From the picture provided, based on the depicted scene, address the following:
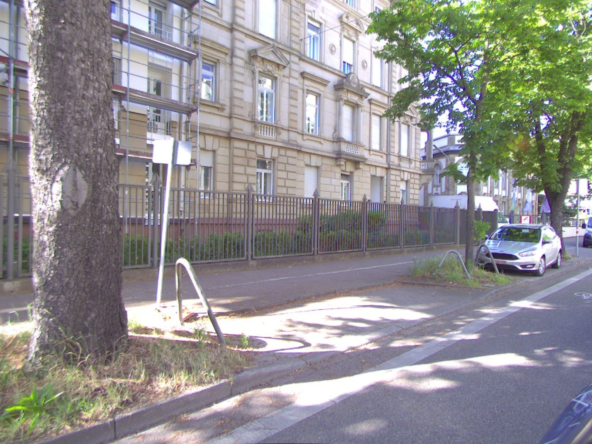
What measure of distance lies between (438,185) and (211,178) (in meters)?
29.0

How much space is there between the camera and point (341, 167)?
21.3 m

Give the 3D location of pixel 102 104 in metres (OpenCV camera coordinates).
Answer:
(-1.66, -0.97, 3.12)

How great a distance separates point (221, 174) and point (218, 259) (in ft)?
24.3

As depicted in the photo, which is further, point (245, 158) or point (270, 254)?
point (245, 158)

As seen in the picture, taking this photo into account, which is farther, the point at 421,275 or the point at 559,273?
the point at 559,273

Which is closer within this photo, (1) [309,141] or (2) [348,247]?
(2) [348,247]

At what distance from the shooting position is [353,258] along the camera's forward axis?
12275 millimetres

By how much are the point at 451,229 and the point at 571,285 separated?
353 inches

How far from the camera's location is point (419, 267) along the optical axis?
371 inches

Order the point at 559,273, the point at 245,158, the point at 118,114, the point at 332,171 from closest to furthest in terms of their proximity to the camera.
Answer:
the point at 118,114, the point at 559,273, the point at 245,158, the point at 332,171

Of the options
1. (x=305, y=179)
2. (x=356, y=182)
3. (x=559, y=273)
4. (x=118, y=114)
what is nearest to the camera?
(x=118, y=114)

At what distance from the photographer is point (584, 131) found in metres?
14.6

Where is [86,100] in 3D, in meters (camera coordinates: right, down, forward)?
(-1.75, -0.98, 3.02)

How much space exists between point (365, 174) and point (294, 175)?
6.23 m

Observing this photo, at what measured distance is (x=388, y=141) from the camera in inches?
967

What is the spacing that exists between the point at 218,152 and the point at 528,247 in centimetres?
1181

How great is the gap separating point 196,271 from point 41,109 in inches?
238

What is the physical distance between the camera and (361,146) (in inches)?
864

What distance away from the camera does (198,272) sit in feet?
28.3

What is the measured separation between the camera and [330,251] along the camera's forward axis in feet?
39.4

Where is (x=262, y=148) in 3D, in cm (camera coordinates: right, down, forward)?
(-155, -331, 1709)

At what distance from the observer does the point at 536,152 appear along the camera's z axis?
18796 mm
